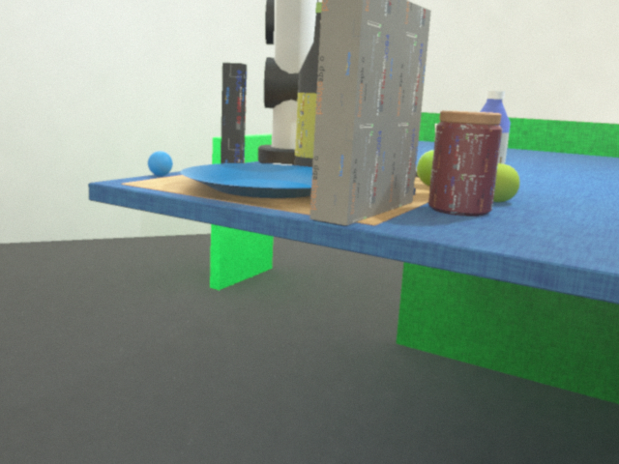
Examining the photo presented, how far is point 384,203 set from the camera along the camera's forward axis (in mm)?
773

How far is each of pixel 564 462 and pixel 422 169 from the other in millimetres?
1114

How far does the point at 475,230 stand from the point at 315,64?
44.5cm

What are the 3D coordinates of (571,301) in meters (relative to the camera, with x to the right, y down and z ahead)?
(0.888, 0.235, 2.014)

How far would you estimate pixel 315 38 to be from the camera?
3.290ft

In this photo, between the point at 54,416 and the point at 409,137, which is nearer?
the point at 409,137

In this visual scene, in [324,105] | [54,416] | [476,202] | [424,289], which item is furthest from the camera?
[424,289]

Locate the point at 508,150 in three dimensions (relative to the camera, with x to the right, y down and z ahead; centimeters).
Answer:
(65.5, -27.0, 194.9)

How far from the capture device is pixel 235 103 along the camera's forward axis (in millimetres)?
1114

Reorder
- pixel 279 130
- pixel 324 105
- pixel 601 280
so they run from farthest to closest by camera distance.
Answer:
pixel 279 130
pixel 324 105
pixel 601 280

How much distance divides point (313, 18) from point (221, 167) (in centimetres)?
37.9

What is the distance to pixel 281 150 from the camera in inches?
47.13

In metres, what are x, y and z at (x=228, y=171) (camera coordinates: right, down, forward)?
(-0.137, -0.103, 0.988)

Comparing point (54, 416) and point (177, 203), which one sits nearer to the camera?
point (177, 203)

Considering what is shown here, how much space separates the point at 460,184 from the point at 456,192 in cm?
1.3

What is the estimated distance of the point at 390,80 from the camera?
72.5 centimetres

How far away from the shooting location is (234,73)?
1.102m

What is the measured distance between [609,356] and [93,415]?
167.5 cm

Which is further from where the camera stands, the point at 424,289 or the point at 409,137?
the point at 424,289

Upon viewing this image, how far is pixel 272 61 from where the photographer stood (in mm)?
1191

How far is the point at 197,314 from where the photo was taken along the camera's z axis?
2.546 meters

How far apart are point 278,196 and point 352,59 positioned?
0.249 metres

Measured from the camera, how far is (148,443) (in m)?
1.607
